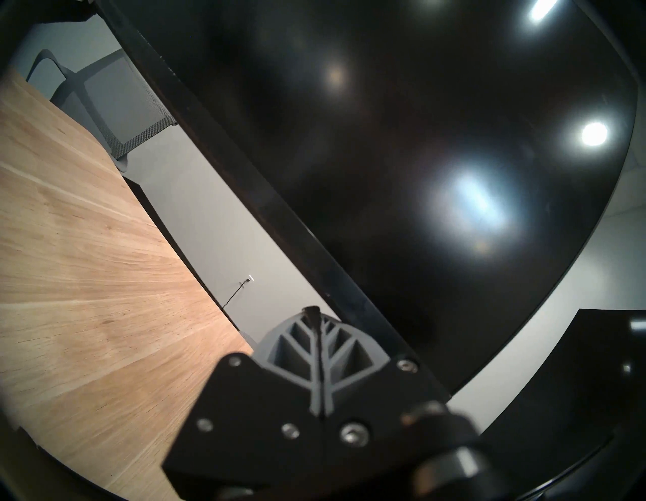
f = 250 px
Does the spot at pixel (x=302, y=41) appear deeper in the image than the spot at pixel (x=109, y=296)? True or false?
Answer:
False
what is distance of the spot at pixel (x=127, y=141) to the camera
Answer:
~866 millimeters
From where this photo was taken, how far away is the spot at pixel (x=191, y=204)?
Answer:
~2428 millimeters
Give the 3D distance separating the spot at pixel (x=167, y=196) and the spot at pixel (x=127, y=141).
Answer:
~1758 millimeters
the camera and the spot at pixel (x=275, y=144) more than 300 millimeters apart? True or false?
Answer:
False
